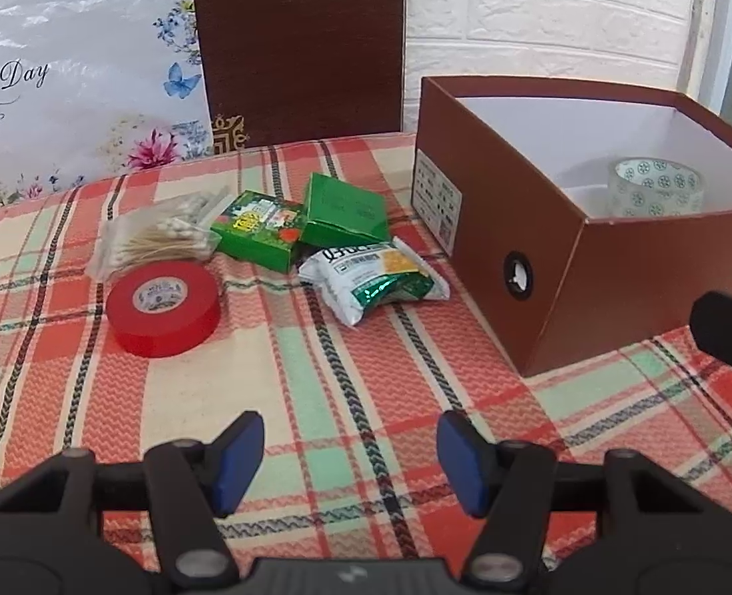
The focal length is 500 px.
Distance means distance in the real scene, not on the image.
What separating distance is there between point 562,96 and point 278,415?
0.319 meters

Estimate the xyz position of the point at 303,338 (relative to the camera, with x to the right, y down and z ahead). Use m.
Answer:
(-0.036, 0.023, 0.282)

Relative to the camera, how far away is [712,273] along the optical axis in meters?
0.260

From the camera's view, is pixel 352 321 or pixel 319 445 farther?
pixel 352 321

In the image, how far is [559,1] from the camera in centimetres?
50.0

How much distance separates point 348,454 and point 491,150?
171mm

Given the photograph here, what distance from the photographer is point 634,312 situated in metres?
0.254

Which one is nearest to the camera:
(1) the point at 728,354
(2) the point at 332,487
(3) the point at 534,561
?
(3) the point at 534,561

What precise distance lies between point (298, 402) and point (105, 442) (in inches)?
4.06

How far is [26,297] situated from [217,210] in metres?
0.158

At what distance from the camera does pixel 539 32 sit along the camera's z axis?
520mm

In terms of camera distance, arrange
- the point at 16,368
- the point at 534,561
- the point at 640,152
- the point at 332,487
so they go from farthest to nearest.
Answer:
the point at 640,152
the point at 16,368
the point at 332,487
the point at 534,561

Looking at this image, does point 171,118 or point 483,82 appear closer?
point 483,82

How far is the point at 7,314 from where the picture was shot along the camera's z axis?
28.7 cm

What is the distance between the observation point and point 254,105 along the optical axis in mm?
467

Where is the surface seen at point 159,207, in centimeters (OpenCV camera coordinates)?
(-15.0, -6.6, 33.7)

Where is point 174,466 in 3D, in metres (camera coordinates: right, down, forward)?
(-0.036, 0.032, 0.085)

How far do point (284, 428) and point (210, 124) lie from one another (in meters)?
0.352

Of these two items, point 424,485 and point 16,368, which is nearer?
point 424,485

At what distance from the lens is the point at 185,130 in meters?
0.461

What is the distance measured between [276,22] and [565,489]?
18.39 inches

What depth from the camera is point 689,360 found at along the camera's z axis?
270 millimetres

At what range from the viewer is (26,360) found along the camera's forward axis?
257 mm
